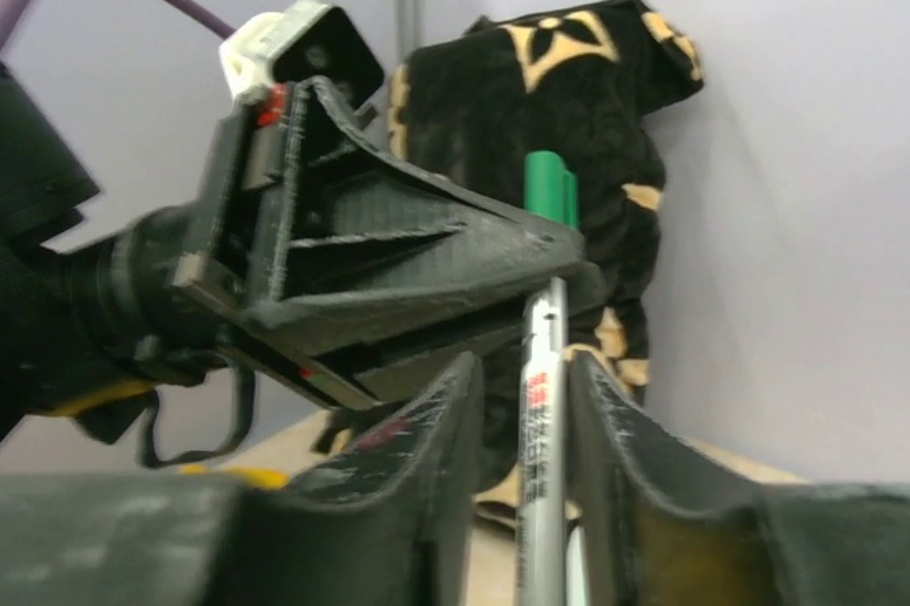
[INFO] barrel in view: yes
